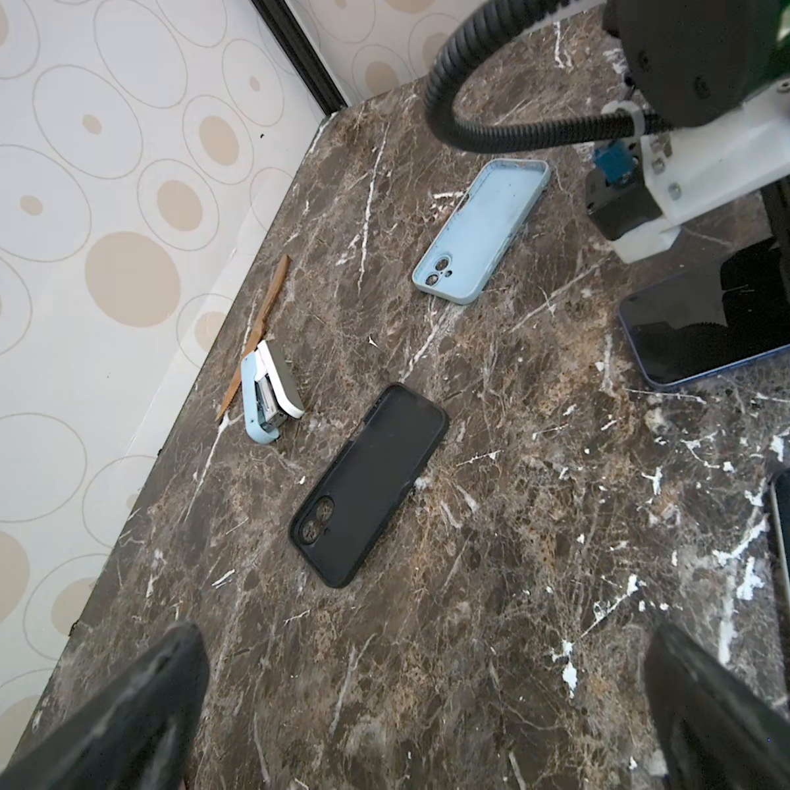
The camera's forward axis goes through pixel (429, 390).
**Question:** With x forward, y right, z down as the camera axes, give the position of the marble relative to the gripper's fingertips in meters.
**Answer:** (0.172, 0.092, 0.023)

